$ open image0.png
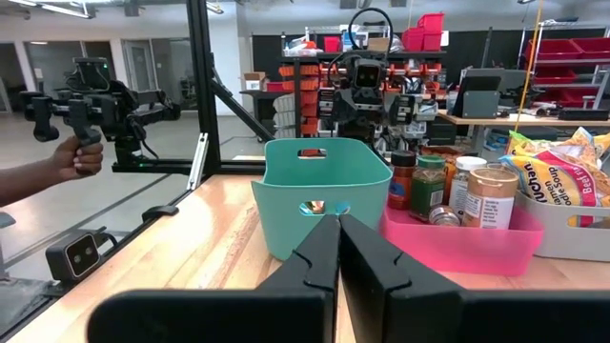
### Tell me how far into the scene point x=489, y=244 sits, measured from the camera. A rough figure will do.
37 cm or so.

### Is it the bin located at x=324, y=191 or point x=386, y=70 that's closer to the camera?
Looks like the bin located at x=324, y=191.

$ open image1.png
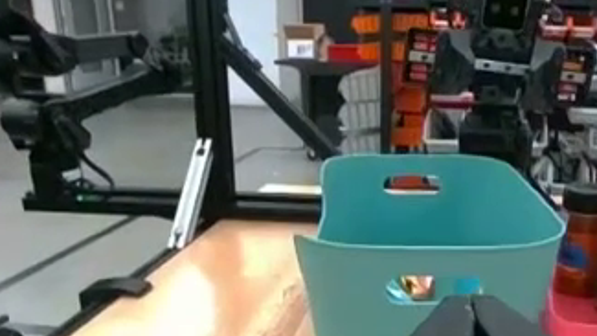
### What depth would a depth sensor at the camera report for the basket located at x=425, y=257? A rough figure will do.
Looks like 35 cm.

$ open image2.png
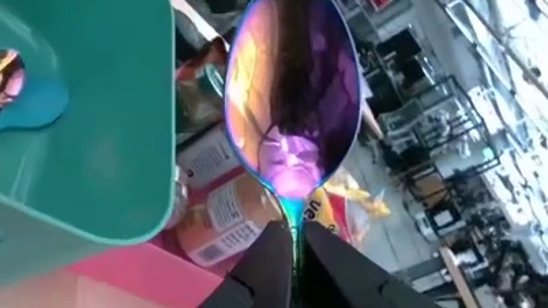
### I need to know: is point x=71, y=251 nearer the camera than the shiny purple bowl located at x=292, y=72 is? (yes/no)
no

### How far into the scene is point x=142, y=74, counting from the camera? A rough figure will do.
The camera is 31 cm from point x=142, y=74.

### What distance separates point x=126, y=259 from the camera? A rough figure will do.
That's 28 cm.

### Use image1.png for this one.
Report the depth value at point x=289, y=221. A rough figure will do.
81 cm or so.

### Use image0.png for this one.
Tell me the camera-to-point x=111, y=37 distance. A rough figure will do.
487 cm.

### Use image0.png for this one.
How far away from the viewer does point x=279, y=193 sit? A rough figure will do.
Point x=279, y=193 sits about 37 cm away.

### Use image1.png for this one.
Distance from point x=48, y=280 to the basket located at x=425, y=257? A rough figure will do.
Just about 299 cm.

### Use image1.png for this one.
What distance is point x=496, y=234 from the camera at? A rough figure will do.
55 cm.

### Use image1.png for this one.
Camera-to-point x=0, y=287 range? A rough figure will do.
296 cm, roughly.

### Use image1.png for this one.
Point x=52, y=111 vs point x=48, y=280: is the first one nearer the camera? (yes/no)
yes

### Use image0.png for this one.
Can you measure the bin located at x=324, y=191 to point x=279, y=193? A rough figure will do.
I get 5 cm.

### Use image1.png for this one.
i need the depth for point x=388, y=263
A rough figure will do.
It's about 36 cm away.

